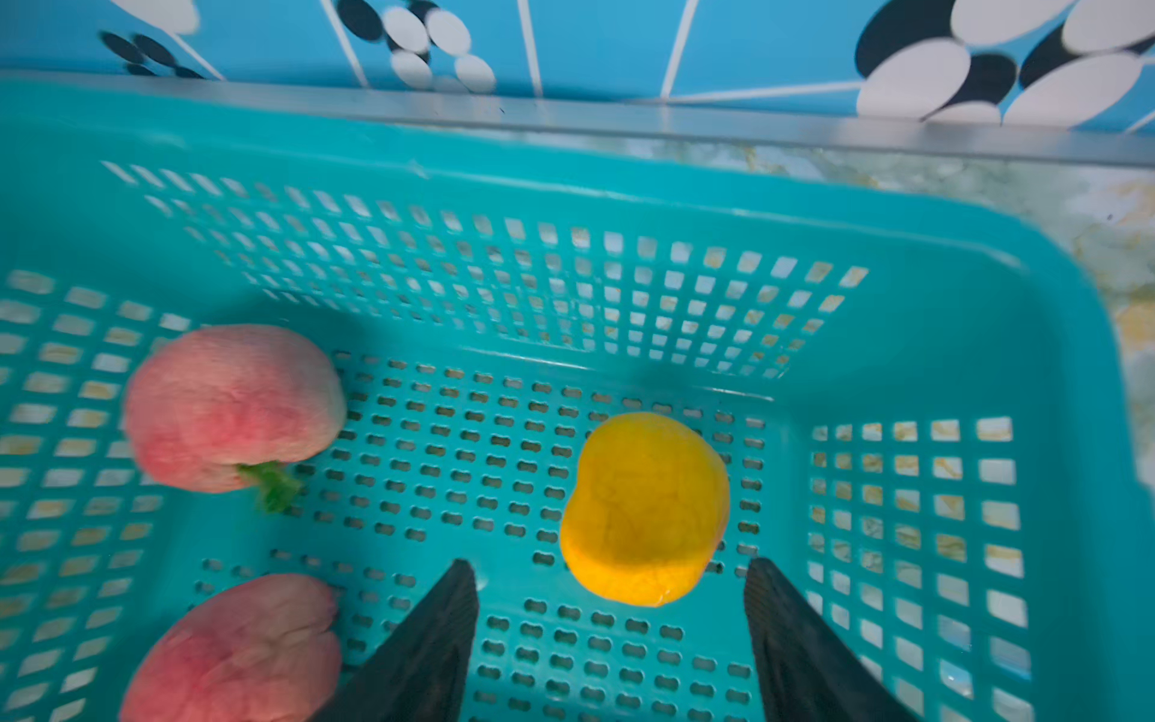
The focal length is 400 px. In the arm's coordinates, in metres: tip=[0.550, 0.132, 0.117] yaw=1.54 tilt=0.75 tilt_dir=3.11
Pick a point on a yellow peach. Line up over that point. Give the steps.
Yellow peach: at (643, 509)
Where the gripper would land: (602, 554)
Gap right in the picture: about 0.014 m
Gap up in the picture: about 0.013 m
Picture right, in the arm's axes = (cos(yaw), sin(yaw)) = (cos(1.54), sin(1.54)) = (0.031, 1.000)
Picture up, in the arm's axes = (-sin(yaw), cos(yaw)) = (-1.000, 0.031)
Move = gap right * picture right + gap up * picture up = 0.014 * (0.031, 1.000) + 0.013 * (-1.000, 0.031) = (-0.013, 0.014) m
Goal = tip + move = (0.550, 0.132) + (-0.013, 0.014) = (0.537, 0.146) m
Distance to move = sqrt((-0.013)^2 + 0.014^2) = 0.019 m
Lined up to begin with (within 0.02 m)? 0.019 < 0.02, so yes
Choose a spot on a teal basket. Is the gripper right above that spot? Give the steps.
Teal basket: at (562, 187)
Where the gripper would land: (602, 554)
Gap right in the picture: about -0.012 m
Gap up in the picture: about 0.096 m
Picture right, in the arm's axes = (cos(yaw), sin(yaw)) = (cos(1.54), sin(1.54)) = (0.031, 1.000)
Picture up, in the arm's axes = (-sin(yaw), cos(yaw)) = (-1.000, 0.031)
Move = gap right * picture right + gap up * picture up = -0.012 * (0.031, 1.000) + 0.096 * (-1.000, 0.031) = (-0.096, -0.009) m
Goal = tip + move = (0.550, 0.132) + (-0.096, -0.009) = (0.454, 0.123) m
Distance to move = sqrt((-0.096)^2 + (-0.009)^2) = 0.096 m
Lined up (within 0.02 m)? 0.096 >= 0.02, so no
